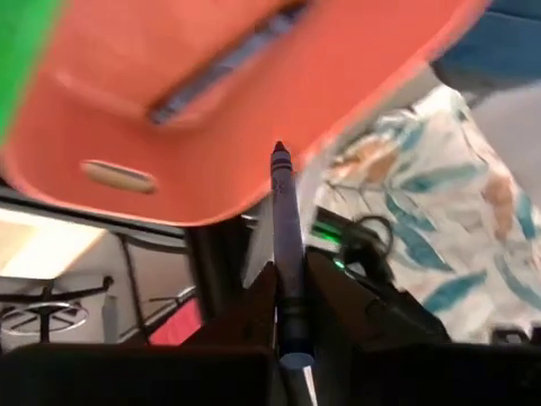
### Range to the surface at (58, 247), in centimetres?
26.2 centimetres

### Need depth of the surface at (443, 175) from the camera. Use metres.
1.697 metres

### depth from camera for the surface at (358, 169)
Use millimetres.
1902 millimetres

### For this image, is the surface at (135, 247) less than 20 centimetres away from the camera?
No

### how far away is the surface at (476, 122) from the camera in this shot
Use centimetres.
188.3 centimetres

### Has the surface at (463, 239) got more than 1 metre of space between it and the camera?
Yes

